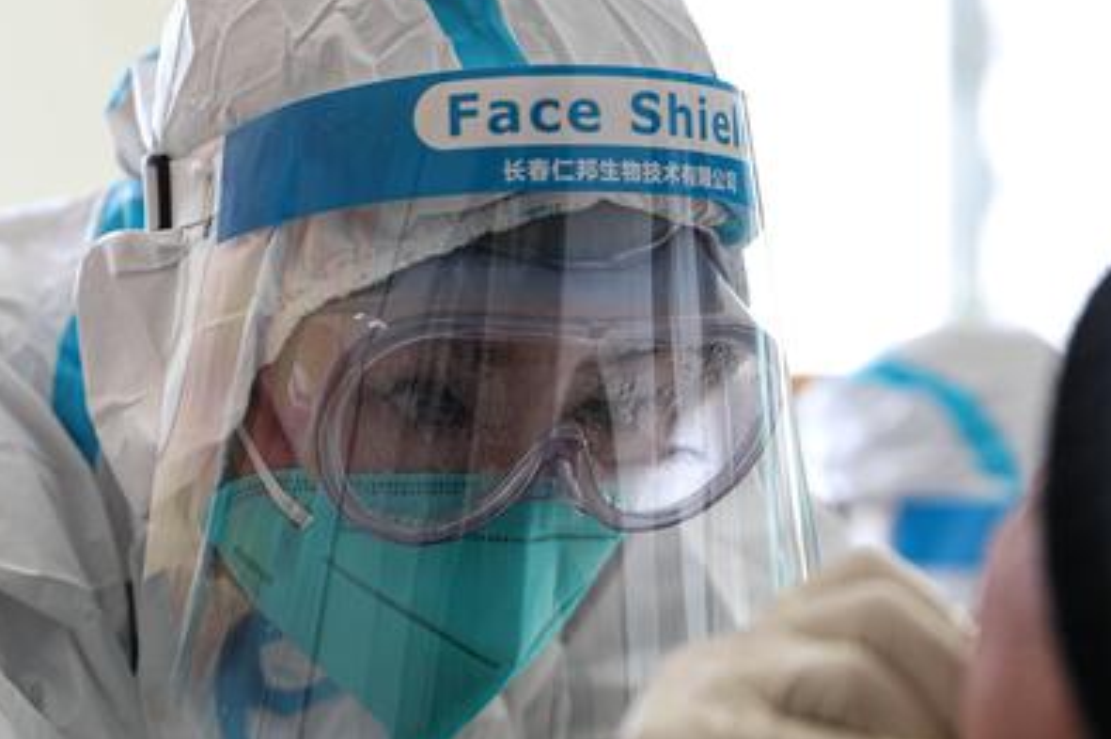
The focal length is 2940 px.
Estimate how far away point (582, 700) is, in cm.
93.0
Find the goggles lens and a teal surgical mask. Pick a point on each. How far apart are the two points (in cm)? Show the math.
Goggles lens: at (539, 424), depth ≈ 92.0 cm
Teal surgical mask: at (407, 593), depth ≈ 91.0 cm
Offset across the image ≈ 6.7 cm
Depth offset = 92.0 − 91.0 = 1.0 cm
Total distance = √(offset across the image² + depth offset²) = √(6.7² + 1.0²) = 6.8 cm
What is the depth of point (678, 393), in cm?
93.8
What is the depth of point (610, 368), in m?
0.923
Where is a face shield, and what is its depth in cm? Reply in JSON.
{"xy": [446, 458], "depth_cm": 91.9}
